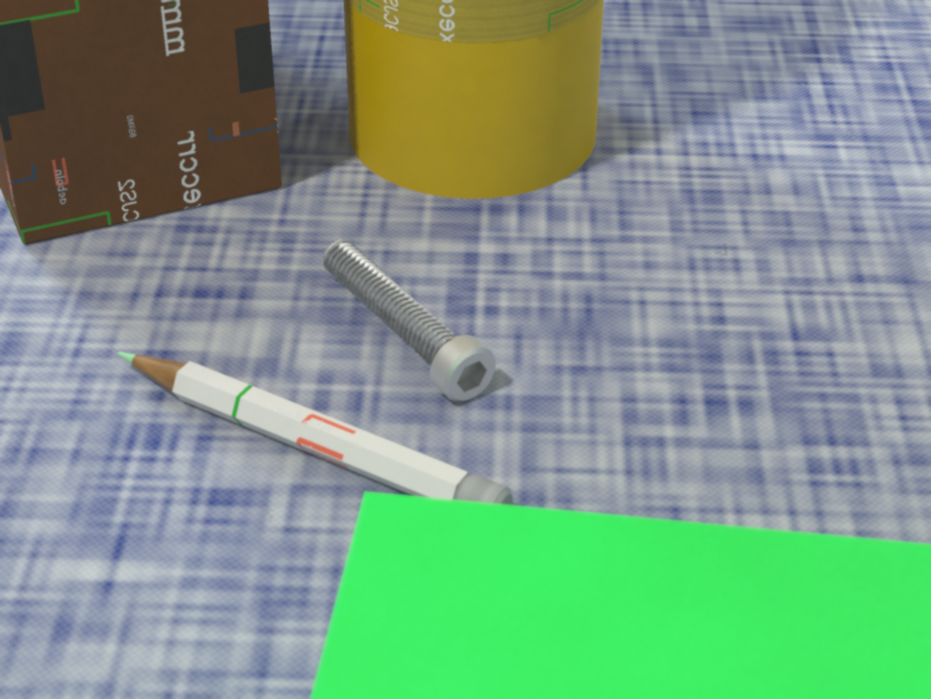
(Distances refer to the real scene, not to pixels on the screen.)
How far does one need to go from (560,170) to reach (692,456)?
0.099 meters

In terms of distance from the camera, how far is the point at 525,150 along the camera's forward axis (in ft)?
1.283

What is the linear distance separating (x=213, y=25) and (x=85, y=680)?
15.0cm

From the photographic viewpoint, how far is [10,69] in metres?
0.355

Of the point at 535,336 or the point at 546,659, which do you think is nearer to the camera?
the point at 546,659

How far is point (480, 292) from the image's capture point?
36.7 centimetres

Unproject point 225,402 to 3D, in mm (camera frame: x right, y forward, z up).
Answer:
(-46, 329, -10)

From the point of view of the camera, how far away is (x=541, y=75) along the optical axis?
381 mm

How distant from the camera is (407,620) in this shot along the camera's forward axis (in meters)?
0.212

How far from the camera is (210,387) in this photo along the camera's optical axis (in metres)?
0.330

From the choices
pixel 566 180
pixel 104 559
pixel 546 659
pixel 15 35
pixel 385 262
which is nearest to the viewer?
pixel 546 659

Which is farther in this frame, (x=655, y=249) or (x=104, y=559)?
(x=655, y=249)

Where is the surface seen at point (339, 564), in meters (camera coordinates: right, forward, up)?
(-0.022, 0.303, -0.038)

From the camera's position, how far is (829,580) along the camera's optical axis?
0.218 meters

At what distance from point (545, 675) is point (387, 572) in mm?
26

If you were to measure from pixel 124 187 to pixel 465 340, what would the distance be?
0.096 m

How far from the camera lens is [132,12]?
35.9 cm
